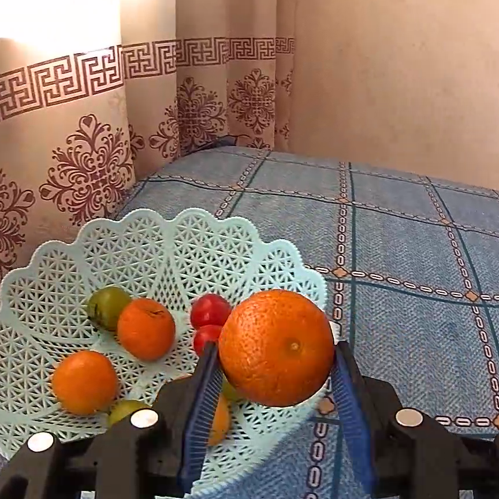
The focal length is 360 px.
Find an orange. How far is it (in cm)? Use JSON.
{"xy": [276, 347], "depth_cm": 10.4}
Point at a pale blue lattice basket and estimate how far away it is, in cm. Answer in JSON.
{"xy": [189, 256], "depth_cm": 27.2}
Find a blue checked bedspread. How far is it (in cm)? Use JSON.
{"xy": [465, 294], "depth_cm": 29.5}
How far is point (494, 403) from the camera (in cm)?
20.4
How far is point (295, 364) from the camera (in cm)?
10.4
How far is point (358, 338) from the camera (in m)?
0.251
